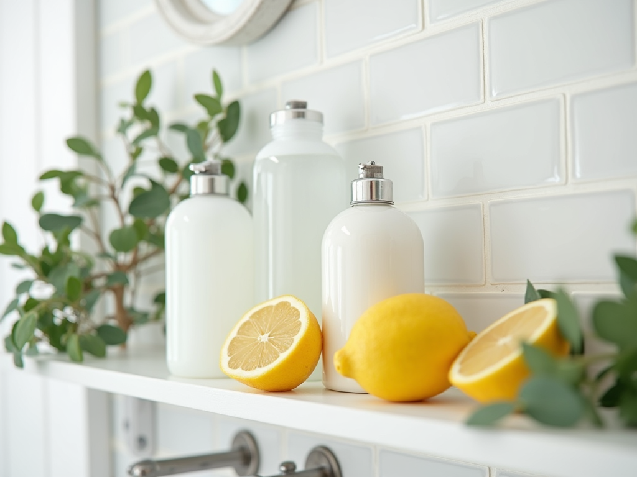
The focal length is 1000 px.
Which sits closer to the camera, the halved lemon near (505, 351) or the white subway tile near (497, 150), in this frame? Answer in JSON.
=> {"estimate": "halved lemon"}
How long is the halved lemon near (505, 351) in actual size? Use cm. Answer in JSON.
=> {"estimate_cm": 8.0}
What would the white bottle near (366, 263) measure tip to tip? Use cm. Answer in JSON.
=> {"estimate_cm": 17.3}
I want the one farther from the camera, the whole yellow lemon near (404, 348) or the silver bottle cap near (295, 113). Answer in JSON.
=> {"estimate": "silver bottle cap"}
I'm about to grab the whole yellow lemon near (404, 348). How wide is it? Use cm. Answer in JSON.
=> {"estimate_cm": 7.4}
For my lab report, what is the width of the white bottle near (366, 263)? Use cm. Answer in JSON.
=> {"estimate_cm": 8.0}
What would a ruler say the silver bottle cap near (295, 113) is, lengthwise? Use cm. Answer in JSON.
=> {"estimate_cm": 4.5}
